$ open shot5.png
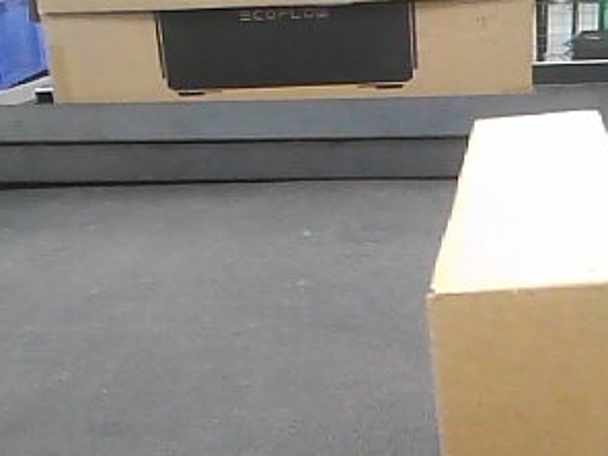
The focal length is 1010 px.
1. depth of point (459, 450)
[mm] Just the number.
222
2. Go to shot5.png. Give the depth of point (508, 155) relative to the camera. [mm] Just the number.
356
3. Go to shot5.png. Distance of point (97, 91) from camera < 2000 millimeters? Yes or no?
Yes
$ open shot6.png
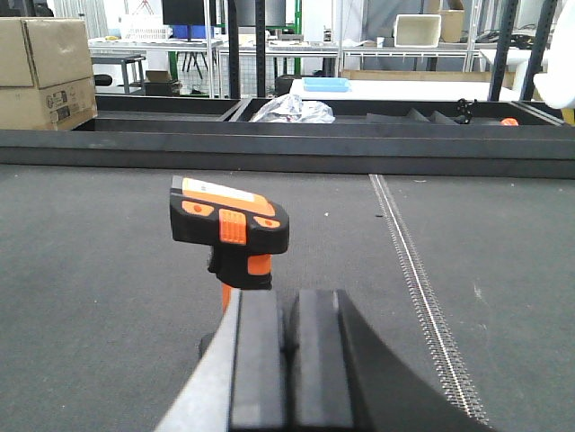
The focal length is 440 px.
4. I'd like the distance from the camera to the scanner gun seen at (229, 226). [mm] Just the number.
348
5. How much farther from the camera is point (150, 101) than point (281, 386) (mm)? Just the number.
1892
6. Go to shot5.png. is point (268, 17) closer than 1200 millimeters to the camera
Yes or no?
Yes
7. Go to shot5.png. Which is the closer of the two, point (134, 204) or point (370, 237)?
point (370, 237)
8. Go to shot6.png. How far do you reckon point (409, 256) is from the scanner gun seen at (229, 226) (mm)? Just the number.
360
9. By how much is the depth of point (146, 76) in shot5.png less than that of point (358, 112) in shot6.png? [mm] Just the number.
965
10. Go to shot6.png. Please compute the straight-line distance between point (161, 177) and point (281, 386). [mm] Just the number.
874
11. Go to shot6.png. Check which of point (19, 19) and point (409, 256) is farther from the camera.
point (19, 19)
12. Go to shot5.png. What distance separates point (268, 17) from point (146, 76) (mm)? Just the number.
137
